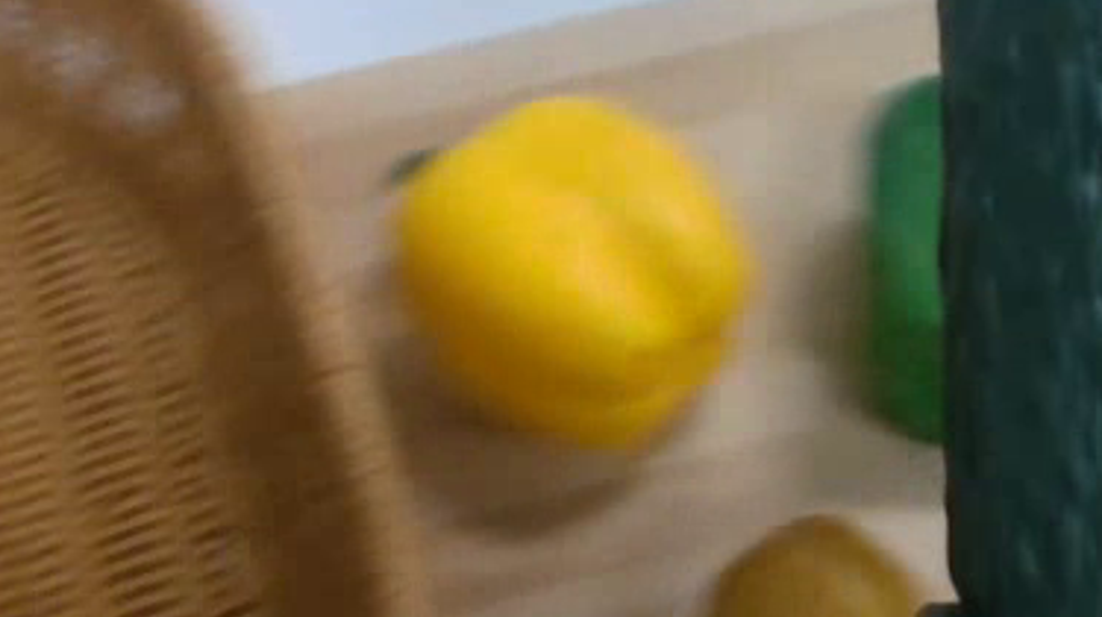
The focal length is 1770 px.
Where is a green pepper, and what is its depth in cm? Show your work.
Position in the image: (897, 254)
Edge pixels: (900, 86), (900, 433)
Size in pixels = 433 − 86 = 347 px
Actual size ≈ 8.7 cm
Depth = focal length × actual size ÷ size in pixels = 1770 × 8.7 ÷ 347 = 44.4 cm
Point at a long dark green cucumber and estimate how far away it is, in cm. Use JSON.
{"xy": [1082, 242], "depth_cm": 15.3}
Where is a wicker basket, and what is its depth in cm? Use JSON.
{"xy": [77, 503], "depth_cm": 43.8}
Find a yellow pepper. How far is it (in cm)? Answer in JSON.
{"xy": [568, 265], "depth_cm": 39.7}
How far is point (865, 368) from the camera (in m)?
0.45
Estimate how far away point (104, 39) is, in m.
0.45
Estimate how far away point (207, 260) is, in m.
0.44
